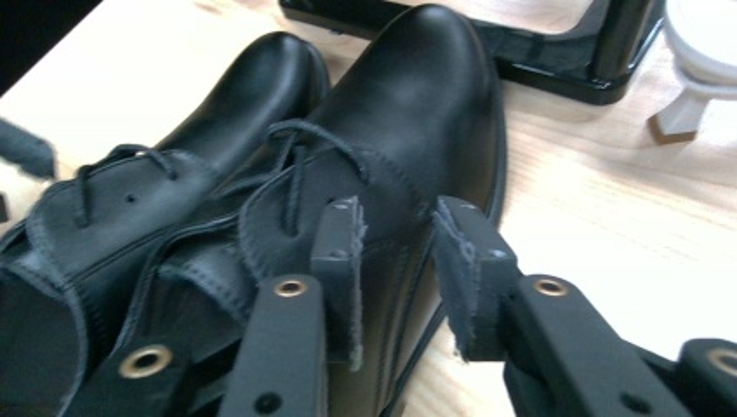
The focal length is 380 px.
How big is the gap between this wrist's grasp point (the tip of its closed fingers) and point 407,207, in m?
0.012

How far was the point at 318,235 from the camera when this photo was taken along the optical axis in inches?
3.18

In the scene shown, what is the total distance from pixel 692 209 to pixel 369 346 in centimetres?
15.9

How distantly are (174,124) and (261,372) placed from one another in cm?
30.7

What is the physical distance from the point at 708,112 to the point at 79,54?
1.827 feet

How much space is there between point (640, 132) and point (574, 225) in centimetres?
6.0

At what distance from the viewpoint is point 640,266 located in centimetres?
16.1

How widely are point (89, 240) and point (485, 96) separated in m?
0.180

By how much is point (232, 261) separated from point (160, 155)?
0.108 m

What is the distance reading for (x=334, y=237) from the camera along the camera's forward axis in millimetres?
80

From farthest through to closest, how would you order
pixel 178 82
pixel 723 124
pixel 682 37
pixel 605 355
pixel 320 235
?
1. pixel 178 82
2. pixel 723 124
3. pixel 682 37
4. pixel 320 235
5. pixel 605 355

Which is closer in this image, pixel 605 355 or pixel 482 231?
pixel 605 355

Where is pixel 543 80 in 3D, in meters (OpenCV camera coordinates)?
(0.098, -0.071, 0.210)

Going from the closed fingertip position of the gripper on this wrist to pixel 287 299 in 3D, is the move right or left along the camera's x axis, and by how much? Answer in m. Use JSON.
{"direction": "left", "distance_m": 0.023}

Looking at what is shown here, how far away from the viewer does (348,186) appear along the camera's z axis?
0.359 ft

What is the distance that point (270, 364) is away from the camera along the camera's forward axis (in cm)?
5.4

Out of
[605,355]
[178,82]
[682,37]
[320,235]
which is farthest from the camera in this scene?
[178,82]

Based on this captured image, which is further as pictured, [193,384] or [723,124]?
[723,124]

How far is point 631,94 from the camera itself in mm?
197

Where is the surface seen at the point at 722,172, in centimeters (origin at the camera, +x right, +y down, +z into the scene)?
(15.8, -1.6, 16.7)

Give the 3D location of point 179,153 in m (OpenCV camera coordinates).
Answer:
(-0.089, -0.026, 0.178)

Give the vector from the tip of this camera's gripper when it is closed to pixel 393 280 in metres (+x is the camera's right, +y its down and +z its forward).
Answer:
(-0.001, 0.015, 0.002)

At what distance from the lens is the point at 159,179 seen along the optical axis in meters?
0.167

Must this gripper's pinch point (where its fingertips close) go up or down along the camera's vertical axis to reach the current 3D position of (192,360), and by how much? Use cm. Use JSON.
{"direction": "down", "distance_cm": 1.8}

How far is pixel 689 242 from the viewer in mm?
160

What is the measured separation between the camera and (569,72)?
0.655ft

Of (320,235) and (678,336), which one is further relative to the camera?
(678,336)
